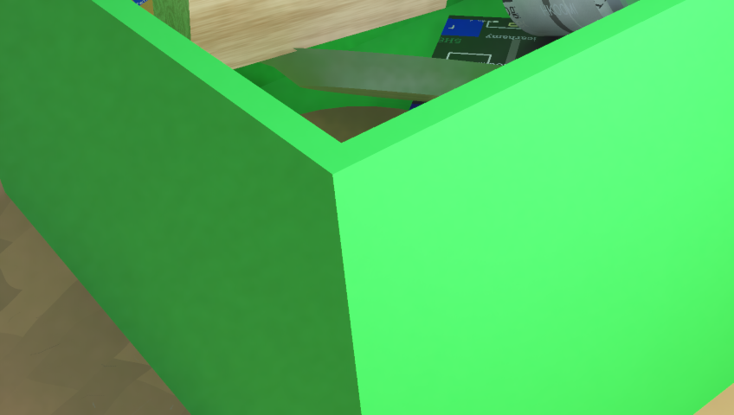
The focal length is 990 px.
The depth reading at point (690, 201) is 35.6 cm.
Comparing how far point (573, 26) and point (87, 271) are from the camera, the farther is point (573, 26).
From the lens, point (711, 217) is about 37.2 cm away.
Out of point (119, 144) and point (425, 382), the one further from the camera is point (119, 144).
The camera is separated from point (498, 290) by 30.5 cm.
